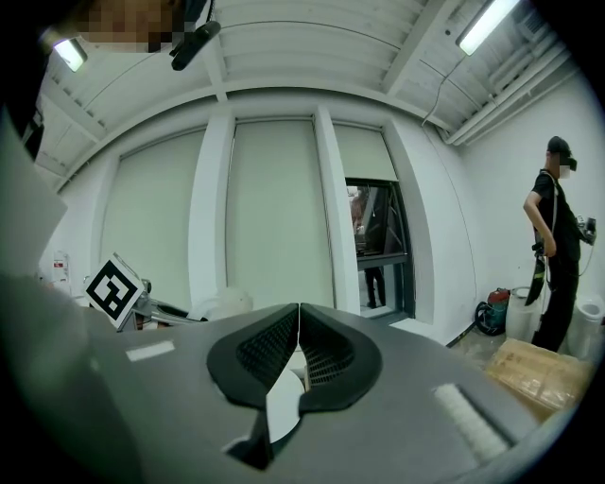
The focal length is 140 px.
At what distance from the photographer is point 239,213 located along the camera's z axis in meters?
1.050

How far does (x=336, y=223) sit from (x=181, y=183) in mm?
1397

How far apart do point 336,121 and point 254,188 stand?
1.164 meters

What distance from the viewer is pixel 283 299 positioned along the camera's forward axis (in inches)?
38.66

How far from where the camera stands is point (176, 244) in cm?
95.1

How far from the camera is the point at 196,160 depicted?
1.068 meters

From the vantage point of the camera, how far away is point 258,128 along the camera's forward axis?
119.0 centimetres

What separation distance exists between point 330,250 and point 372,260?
45.6cm

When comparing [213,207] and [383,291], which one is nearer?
[213,207]

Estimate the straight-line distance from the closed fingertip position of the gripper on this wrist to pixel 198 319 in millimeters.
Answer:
209

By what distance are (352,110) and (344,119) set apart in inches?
5.39

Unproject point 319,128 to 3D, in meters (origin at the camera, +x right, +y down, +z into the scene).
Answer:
(0.158, -1.002, 1.122)

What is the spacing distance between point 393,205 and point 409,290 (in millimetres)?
914

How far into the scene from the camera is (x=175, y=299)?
34.78 inches

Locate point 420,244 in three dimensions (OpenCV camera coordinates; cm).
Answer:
(110.1, 7.3, 109.9)

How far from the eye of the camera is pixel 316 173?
1158 millimetres

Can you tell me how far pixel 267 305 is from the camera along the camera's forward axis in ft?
3.165

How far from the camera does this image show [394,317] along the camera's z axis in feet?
3.911

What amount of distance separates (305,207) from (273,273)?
1.840 ft

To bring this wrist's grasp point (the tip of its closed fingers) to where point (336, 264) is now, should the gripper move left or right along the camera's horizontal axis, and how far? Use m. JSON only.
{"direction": "right", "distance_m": 0.253}

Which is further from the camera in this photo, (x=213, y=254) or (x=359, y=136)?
(x=359, y=136)

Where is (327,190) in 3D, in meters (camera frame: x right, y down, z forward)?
(0.200, -0.360, 1.070)

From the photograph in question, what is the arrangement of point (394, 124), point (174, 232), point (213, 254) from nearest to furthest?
point (213, 254) → point (174, 232) → point (394, 124)

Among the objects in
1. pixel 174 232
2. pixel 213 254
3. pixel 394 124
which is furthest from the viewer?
pixel 394 124

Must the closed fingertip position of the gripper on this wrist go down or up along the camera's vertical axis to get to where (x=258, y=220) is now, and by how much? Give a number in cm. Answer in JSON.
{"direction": "up", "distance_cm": 17.4}

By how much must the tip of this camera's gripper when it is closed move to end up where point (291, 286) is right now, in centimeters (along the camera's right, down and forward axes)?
(-6.8, 31.5, 89.5)

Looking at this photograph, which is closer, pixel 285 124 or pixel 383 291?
pixel 285 124
